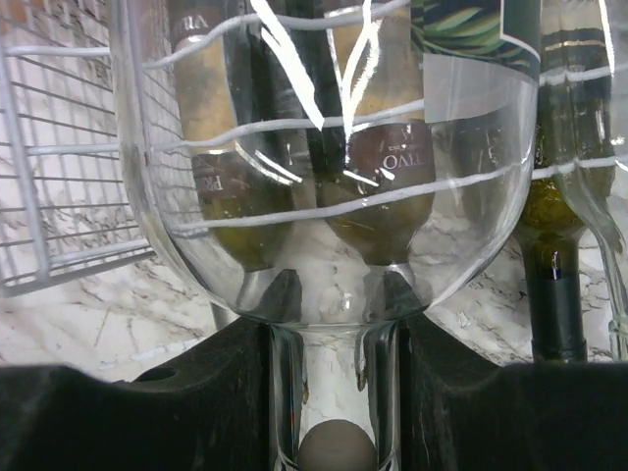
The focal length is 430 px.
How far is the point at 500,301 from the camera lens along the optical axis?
0.275m

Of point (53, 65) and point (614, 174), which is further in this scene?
point (53, 65)

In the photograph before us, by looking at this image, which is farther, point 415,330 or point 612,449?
point 415,330

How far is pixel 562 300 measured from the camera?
0.221 metres

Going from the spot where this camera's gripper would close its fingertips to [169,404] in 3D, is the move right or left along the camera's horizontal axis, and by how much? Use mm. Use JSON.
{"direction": "left", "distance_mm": 27}

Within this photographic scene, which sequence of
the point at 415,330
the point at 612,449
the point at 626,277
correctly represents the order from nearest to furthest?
the point at 612,449 → the point at 415,330 → the point at 626,277

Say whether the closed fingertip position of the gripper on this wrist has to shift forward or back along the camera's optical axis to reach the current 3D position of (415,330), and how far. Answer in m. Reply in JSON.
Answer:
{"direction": "back", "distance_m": 0.051}

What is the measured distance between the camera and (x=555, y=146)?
173 millimetres

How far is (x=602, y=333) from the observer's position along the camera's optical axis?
10.49 inches

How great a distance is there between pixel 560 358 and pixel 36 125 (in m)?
0.371

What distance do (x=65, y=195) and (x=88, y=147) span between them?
38 mm

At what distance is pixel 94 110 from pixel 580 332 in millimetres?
340

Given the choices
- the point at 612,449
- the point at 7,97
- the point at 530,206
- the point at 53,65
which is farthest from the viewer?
the point at 53,65

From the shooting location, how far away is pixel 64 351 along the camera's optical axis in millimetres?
325

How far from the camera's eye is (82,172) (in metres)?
0.311

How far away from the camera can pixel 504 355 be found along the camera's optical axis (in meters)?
0.278

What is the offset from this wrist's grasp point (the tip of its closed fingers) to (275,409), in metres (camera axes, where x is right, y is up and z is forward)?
(-0.020, -0.025, -0.039)

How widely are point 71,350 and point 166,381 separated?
0.993 feet

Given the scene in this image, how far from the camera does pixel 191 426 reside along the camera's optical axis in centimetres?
5.7

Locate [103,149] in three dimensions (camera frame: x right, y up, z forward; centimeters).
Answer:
(-14.4, 5.9, 30.7)

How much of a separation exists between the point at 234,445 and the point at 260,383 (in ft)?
0.069

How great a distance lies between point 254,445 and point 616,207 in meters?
0.150

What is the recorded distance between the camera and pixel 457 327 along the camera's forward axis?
11.07 inches

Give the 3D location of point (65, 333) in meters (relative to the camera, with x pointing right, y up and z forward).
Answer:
(-0.178, -0.071, 0.324)

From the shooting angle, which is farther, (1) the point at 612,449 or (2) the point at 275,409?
(2) the point at 275,409

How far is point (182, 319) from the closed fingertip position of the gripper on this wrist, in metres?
0.194

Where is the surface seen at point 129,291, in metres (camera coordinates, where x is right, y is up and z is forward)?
(-0.129, -0.040, 0.313)
